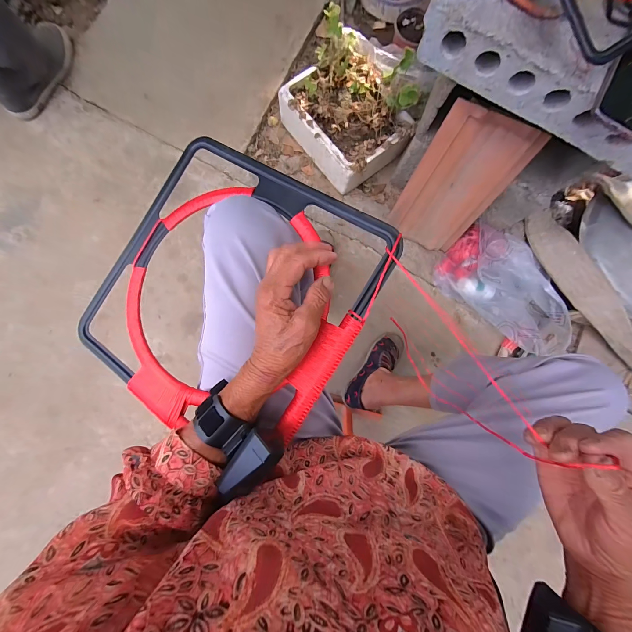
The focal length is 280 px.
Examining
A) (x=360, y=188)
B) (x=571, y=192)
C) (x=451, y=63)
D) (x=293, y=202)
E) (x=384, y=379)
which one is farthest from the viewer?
(x=571, y=192)

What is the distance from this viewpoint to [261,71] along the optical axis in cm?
84.8

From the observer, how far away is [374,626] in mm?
170

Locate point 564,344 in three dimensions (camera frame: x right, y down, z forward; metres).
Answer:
(0.619, 0.071, 0.696)

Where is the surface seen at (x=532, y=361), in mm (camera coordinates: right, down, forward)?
(350, 73, 450)

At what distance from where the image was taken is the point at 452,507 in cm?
33.4

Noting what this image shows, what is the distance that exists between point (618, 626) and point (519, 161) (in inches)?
28.48

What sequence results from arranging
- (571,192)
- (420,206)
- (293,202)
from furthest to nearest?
1. (571,192)
2. (420,206)
3. (293,202)

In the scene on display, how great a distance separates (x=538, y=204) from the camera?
0.721 meters

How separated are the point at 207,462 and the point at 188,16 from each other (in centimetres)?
119.1

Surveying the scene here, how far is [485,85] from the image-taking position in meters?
0.477

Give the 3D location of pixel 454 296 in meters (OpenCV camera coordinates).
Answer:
(0.399, -0.055, 0.807)

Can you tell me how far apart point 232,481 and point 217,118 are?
940mm

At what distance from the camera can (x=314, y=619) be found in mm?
164

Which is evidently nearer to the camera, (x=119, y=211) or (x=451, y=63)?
(x=451, y=63)

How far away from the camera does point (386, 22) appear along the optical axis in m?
0.868

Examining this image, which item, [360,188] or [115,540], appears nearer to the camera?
[115,540]

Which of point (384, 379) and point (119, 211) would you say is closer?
point (384, 379)

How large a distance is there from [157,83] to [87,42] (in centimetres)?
20.1

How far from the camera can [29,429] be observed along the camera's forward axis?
0.723m

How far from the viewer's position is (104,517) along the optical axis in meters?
0.240

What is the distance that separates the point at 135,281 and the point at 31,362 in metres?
0.650

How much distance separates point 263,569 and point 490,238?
84.5 cm
